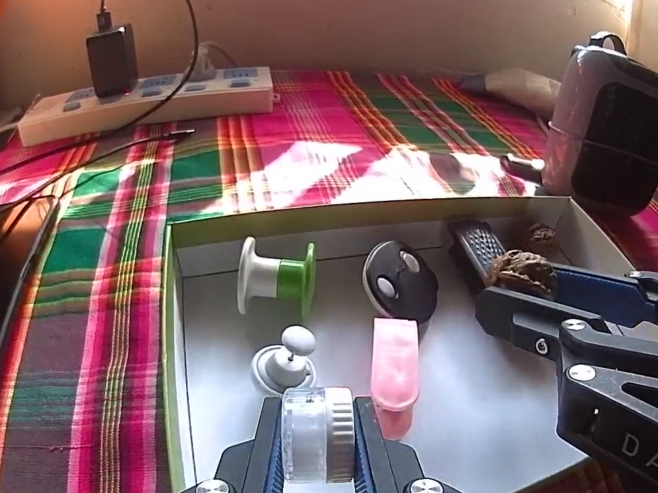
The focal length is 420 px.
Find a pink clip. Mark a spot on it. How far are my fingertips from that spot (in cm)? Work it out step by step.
Where the fingertips would meet: at (315, 412), depth ~ 13.1 cm
Pink clip: at (392, 369), depth ~ 14.8 cm
Forward = object depth - fingertip depth = 14.8 - 13.1 = 1.7 cm
Right of the fingertips ~ 2.8 cm
Down from the fingertips ~ -1.1 cm
Straight-line distance = sqrt(forward**2 + right**2 + down**2) = sqrt(1.7**2 + 2.8**2 + (-1.1)**2) = 3.5 cm
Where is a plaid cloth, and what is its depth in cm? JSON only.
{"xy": [68, 385], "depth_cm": 16.1}
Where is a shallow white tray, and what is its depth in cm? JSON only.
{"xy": [464, 425], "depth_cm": 16.0}
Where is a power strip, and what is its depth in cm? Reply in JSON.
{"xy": [144, 102], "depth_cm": 31.6}
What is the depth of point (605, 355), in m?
0.090
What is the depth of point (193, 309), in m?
0.190
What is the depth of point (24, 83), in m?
0.381
